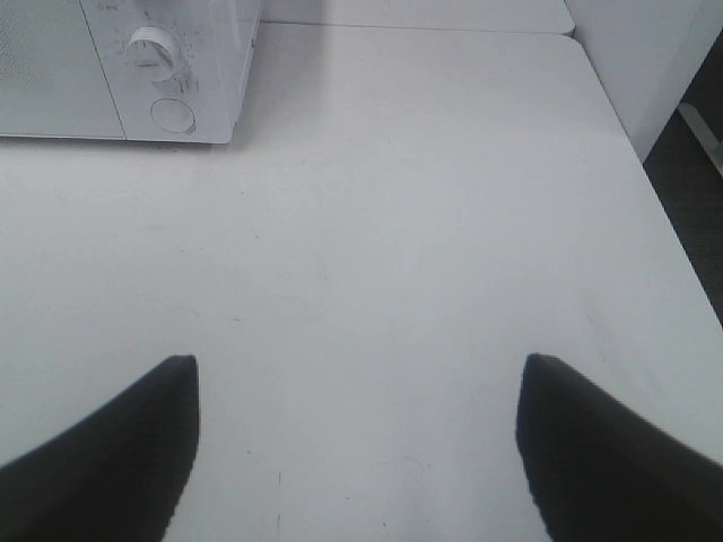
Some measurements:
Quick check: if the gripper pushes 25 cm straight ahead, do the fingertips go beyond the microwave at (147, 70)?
No.

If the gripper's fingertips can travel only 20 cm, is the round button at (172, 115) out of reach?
Yes.

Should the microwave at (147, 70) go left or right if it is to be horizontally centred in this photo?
Right.

